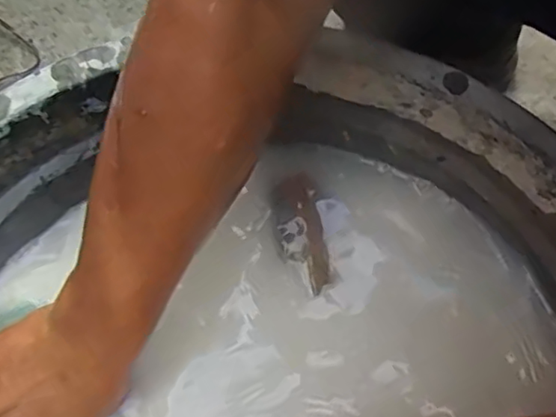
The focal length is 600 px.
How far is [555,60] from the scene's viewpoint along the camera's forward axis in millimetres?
683

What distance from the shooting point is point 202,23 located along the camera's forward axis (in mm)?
283

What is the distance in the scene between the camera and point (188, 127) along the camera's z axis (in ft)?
1.000

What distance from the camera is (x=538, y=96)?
2.176 ft

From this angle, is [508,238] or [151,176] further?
[508,238]

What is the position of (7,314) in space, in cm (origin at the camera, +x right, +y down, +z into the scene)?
(-20.2, 7.9, 45.3)

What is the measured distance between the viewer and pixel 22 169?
430mm

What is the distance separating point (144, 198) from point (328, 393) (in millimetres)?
221

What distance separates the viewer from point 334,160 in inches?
18.92

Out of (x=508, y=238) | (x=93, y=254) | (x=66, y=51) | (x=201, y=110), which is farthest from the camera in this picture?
(x=66, y=51)

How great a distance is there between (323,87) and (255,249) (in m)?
0.135

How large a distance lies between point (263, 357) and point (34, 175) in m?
0.215

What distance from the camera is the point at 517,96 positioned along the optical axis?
0.665 metres

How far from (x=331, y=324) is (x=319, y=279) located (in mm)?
37

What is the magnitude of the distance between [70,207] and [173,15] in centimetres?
24.8

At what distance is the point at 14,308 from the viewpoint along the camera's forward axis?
0.455 m

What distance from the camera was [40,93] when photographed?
1.308 feet

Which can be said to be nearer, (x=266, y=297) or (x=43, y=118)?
(x=43, y=118)

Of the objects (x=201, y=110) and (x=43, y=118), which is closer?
(x=201, y=110)

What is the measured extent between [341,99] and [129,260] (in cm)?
20.2

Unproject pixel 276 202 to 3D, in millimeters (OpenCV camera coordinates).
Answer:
(-1, -5, 477)

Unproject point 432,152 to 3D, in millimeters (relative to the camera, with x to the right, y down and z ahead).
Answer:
(117, -42, 448)

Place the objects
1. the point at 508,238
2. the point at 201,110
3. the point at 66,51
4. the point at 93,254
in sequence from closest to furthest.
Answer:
the point at 201,110
the point at 93,254
the point at 508,238
the point at 66,51
